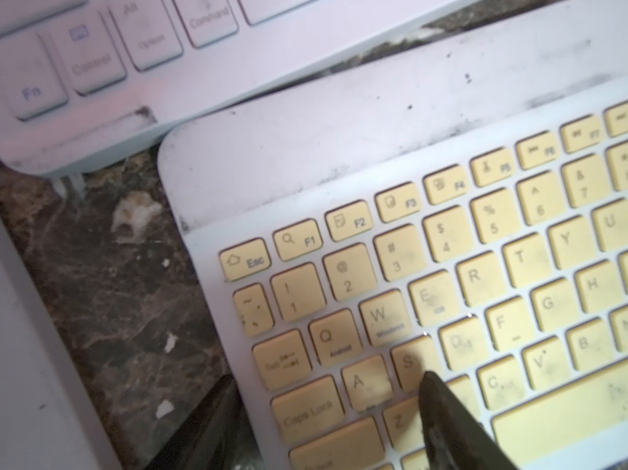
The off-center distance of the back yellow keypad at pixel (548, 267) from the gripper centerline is 73 millimeters to the right.
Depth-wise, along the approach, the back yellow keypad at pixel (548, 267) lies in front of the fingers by 19 millimeters.
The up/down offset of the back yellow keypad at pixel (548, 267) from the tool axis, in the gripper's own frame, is 31 millimeters up.
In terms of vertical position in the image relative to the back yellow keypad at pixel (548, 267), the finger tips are further down.
